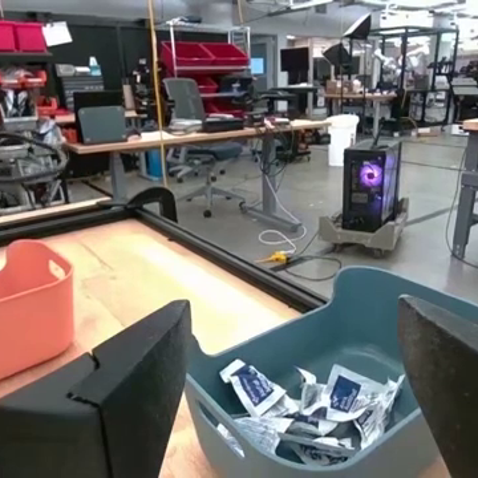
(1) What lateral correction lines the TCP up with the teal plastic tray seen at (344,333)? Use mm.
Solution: 75 right
